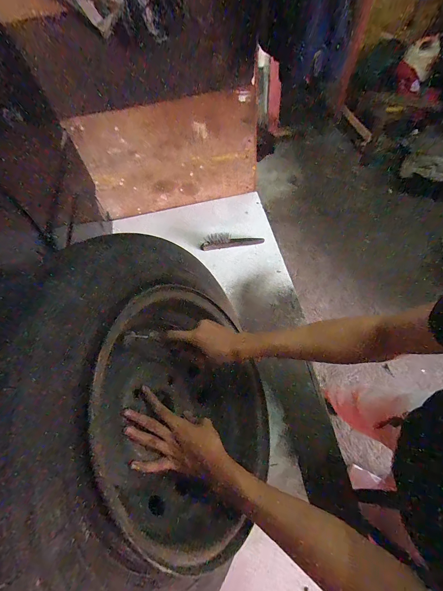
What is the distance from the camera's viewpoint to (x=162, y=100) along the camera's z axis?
0.692 metres

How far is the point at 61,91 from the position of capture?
0.650 meters

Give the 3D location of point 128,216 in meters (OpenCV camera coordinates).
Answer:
(-0.342, -0.293, 0.984)

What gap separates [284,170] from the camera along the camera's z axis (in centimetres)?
108.3

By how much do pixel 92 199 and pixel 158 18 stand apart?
52.7cm

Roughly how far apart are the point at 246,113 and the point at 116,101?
1.133 feet

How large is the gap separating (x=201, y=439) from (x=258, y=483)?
103mm

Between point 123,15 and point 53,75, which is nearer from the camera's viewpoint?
point 123,15

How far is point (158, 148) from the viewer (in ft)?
2.663

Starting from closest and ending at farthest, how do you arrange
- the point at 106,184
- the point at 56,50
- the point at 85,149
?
the point at 56,50 → the point at 85,149 → the point at 106,184

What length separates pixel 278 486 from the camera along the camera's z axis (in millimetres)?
572

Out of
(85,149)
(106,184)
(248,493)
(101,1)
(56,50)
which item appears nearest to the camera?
(248,493)

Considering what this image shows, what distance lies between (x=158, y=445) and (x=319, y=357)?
0.991 ft

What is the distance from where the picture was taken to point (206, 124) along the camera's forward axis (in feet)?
2.490

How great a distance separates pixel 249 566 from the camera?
56.6 cm

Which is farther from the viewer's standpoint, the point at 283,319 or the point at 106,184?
the point at 106,184

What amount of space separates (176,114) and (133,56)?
155 millimetres

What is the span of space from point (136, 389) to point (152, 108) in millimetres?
713

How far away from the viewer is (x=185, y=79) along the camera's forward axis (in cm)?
62.6

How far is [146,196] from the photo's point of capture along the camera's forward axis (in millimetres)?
944

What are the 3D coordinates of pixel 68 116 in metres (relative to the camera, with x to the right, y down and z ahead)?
(-0.397, -0.464, 0.692)

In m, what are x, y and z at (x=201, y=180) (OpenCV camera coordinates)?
(-0.068, -0.400, 0.928)
